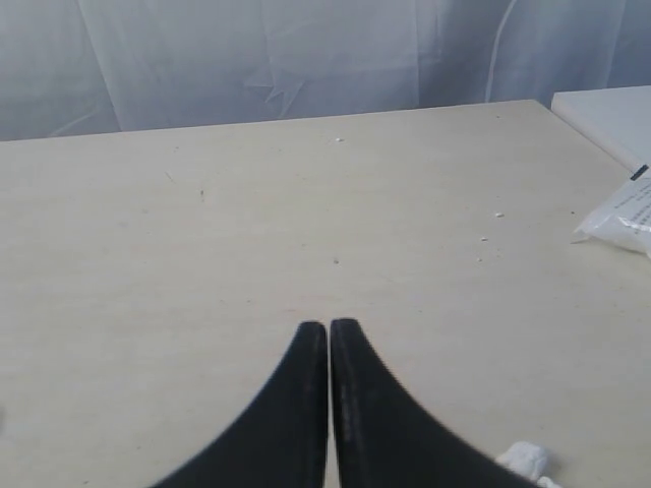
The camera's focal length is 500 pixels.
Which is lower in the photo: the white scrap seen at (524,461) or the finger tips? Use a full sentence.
In the photo, the white scrap seen at (524,461) appears lower than the finger tips.

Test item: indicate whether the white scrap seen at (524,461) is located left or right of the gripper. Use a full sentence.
The white scrap seen at (524,461) lies to the gripper's right.

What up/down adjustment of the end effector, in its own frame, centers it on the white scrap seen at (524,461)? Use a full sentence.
The up/down offset of the white scrap seen at (524,461) from the tool axis, in the gripper's own frame, is 13.1 centimeters down.

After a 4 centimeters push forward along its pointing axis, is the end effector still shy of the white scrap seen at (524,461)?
yes

